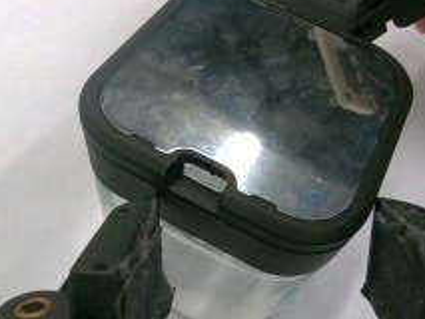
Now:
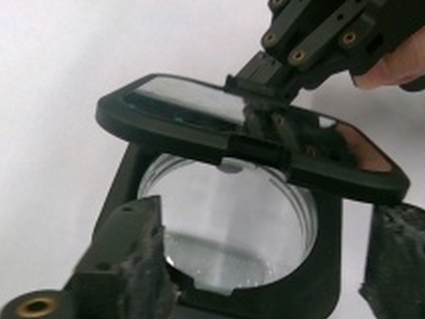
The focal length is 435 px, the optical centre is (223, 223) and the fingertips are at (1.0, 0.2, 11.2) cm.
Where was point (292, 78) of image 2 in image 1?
[381, 3]
